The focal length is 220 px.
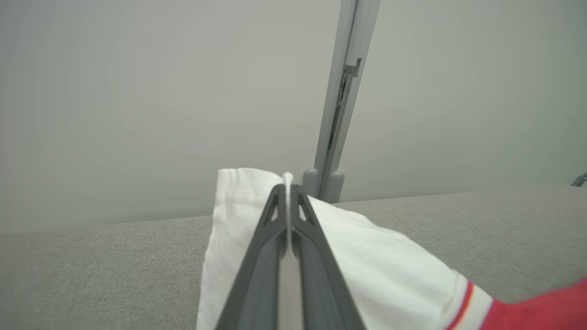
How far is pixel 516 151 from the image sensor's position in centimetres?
68.8

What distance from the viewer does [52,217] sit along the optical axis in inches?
20.64

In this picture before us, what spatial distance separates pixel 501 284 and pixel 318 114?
0.42 meters

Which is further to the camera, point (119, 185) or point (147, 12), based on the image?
point (119, 185)

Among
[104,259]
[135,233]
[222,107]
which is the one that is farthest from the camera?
[222,107]

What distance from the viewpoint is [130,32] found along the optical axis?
1.186 feet

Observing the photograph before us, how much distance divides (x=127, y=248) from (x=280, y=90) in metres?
0.38

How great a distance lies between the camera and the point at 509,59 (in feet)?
1.66

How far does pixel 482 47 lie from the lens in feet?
1.57

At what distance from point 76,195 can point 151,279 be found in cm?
50.8

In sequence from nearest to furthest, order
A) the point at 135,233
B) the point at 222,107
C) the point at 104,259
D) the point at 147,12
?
1. the point at 104,259
2. the point at 135,233
3. the point at 147,12
4. the point at 222,107

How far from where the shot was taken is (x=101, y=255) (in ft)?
0.66

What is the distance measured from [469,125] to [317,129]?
422mm

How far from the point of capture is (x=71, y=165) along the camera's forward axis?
464 millimetres

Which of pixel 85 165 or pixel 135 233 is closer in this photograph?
pixel 135 233

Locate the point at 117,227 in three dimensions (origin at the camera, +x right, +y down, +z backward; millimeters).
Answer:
(-189, 56, -235)

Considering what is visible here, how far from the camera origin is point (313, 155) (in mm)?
576

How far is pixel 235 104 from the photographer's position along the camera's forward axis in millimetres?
464

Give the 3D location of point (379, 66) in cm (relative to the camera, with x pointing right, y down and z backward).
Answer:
(17.7, -22.7, -46.6)

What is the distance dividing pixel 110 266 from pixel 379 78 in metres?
0.53

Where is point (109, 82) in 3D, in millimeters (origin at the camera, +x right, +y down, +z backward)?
(-337, -168, -396)

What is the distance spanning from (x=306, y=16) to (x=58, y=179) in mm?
628

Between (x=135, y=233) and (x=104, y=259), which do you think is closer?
(x=104, y=259)
